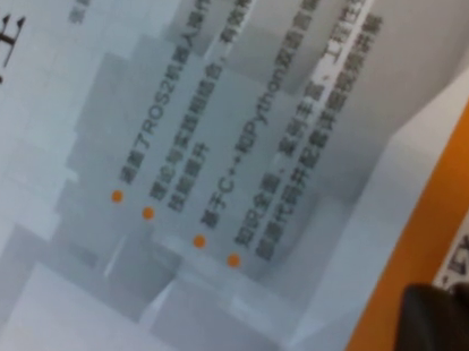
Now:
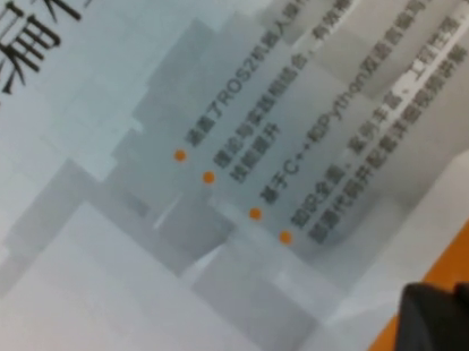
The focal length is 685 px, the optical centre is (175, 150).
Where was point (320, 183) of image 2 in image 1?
[257, 196]
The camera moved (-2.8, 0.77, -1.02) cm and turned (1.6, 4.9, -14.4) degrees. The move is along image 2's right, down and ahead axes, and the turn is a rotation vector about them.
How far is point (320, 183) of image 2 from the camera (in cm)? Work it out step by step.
Match in image 1: (257, 196)
Lens distortion: small
With the camera's turn undone = (257, 196) rotated by (-1.6, -4.9, 14.4) degrees = (182, 226)
Disparity in x = 182 − 320 = -138 px
Pixels from centre = 182 − 175 = 7 px
Depth = (focal length × move right − pixels from centre × move ahead) ÷ disparity = (685 × (-2.8) − 7 × (-1.02)) ÷ (-138) = (-1918 − (-7.14)) ÷ (-138) = -1910.86 ÷ (-138) = 13.8 cm
